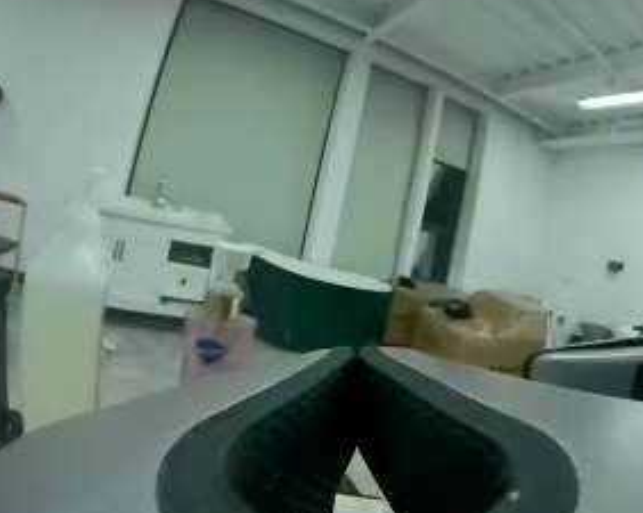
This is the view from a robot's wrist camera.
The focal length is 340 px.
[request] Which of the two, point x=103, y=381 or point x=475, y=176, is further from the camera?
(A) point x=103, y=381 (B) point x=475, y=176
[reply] B
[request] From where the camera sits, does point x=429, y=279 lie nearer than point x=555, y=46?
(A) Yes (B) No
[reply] B
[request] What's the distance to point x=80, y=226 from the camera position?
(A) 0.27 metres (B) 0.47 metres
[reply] A
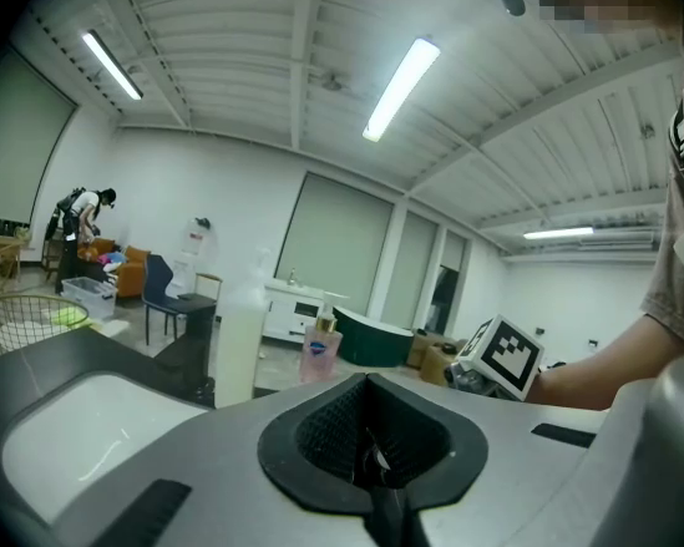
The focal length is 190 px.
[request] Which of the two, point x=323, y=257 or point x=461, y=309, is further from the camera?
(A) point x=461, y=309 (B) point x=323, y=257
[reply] A
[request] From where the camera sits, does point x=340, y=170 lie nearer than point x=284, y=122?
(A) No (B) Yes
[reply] A
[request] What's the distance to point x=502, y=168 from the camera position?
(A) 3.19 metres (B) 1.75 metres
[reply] B
